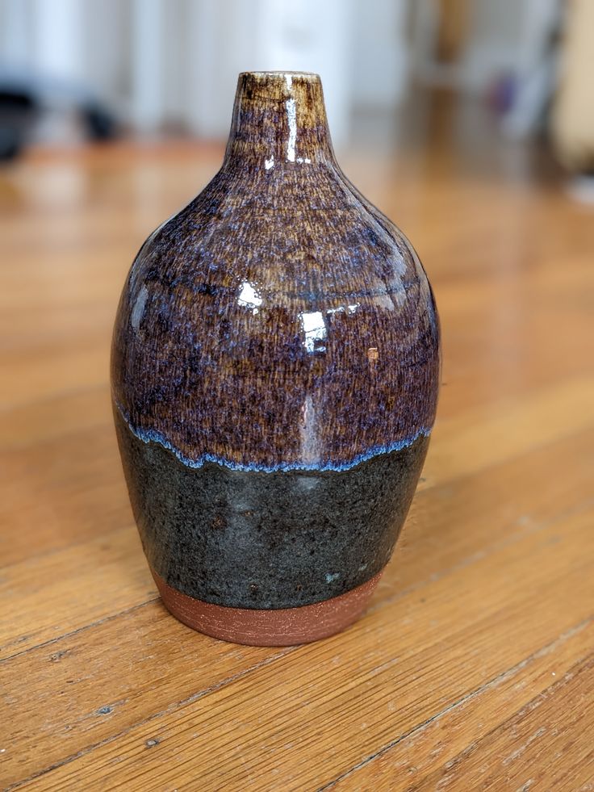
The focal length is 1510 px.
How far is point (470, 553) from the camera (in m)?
0.553
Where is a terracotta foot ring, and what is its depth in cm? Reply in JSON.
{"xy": [269, 620], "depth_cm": 46.8}
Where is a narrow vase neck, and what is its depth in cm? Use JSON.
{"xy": [279, 121], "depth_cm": 43.9}
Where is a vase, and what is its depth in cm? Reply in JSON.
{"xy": [273, 383], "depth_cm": 42.5}
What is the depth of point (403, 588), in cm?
52.2
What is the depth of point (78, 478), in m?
0.606
